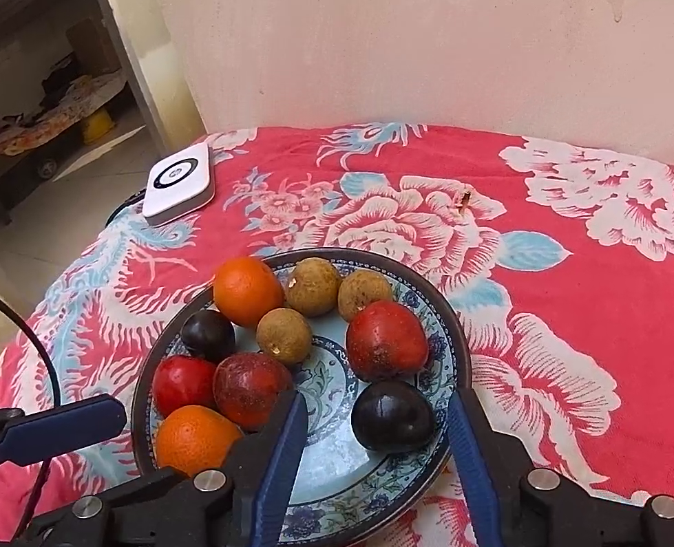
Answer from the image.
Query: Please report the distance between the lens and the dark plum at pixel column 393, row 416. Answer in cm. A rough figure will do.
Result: 13 centimetres
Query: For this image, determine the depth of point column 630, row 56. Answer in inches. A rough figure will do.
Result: 8 inches
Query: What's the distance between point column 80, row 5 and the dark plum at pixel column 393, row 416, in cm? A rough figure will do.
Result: 390 centimetres
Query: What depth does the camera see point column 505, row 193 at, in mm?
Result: 239 millimetres
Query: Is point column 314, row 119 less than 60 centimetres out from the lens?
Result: yes
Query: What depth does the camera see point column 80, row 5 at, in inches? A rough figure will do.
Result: 98 inches
